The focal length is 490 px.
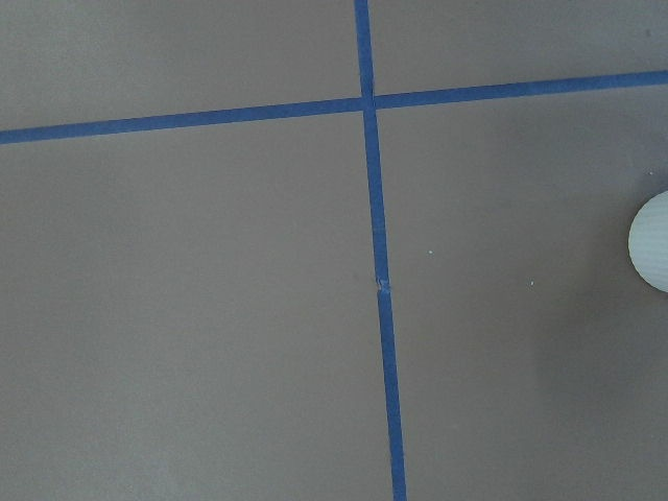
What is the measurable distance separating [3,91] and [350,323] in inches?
12.45

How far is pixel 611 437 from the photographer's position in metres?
0.367

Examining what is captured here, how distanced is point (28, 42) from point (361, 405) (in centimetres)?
37.3

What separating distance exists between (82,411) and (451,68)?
38.3 cm

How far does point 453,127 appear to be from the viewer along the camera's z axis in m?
0.358

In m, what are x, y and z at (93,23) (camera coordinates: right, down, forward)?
(-0.180, -0.172, 0.362)

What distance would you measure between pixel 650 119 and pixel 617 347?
169 mm

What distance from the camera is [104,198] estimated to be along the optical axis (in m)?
0.368

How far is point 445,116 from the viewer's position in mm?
358

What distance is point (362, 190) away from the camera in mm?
362

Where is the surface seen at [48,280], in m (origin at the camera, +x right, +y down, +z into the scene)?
(-0.220, 0.021, 0.372)

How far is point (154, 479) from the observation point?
378 millimetres

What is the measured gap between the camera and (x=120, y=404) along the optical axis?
0.376m

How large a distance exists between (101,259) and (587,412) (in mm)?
386

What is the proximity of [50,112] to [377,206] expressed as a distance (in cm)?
25.7

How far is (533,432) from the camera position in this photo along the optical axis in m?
0.368

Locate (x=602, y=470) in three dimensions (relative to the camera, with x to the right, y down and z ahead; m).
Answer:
(0.204, 0.165, 0.368)

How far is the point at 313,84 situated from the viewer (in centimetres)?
35.9
